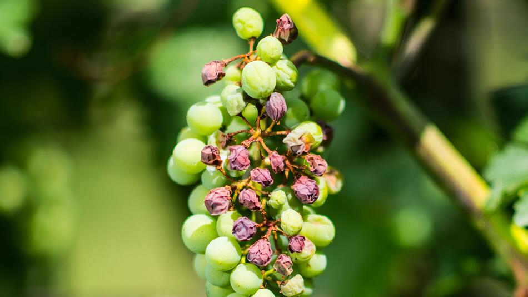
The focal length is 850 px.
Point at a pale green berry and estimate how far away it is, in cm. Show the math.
Pixel: (258, 79)
Edge pixels: (252, 62), (264, 97)
Size in pixels = sqrt((264 - 252)**2 + (97 - 62)**2) = 37 px
Actual size ~ 1.2 cm
Depth = focal length * actual size / size in pixels = 850 * 1.2 / 37 = 27.6 cm
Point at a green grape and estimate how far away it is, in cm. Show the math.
Pixel: (318, 82)
Edge pixels: (300, 89), (337, 75)
Size in pixels = sqrt((337 - 300)**2 + (89 - 75)**2) = 40 px
Actual size ~ 1.4 cm
Depth = focal length * actual size / size in pixels = 850 * 1.4 / 40 = 29.8 cm
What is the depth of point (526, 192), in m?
0.333
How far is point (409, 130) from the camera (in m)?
0.347
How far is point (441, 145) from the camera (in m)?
0.350
